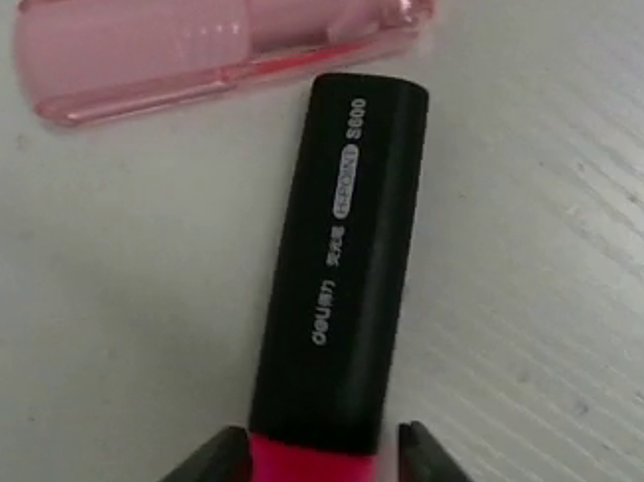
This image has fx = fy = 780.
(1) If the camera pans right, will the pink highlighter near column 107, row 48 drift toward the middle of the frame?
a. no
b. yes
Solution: a.
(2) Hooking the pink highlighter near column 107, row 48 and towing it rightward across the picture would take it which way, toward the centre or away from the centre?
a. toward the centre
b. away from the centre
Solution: a.
